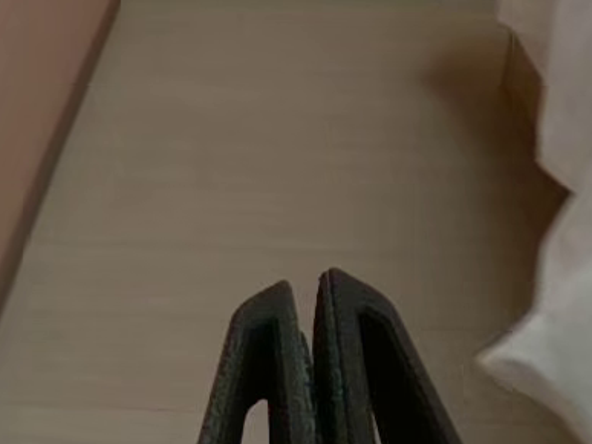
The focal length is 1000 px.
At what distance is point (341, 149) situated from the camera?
6.355ft

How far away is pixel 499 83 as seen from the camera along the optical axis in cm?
230.6

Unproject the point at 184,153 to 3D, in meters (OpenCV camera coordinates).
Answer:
(-0.207, -0.121, 1.863)

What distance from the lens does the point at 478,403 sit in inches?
49.66

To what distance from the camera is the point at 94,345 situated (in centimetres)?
129.2

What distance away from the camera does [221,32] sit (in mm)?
2486

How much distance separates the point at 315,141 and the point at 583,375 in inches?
53.87

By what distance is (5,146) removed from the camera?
1.406m

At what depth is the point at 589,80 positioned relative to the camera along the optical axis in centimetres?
83.9

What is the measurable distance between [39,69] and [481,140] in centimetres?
88.5

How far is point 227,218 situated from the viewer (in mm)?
1653

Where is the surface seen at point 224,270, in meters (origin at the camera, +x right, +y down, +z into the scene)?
(-0.108, 0.075, 1.496)

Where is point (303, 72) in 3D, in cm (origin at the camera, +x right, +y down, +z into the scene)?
(1.3, -32.3, 228.6)

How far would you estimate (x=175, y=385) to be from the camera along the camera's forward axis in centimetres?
122.9
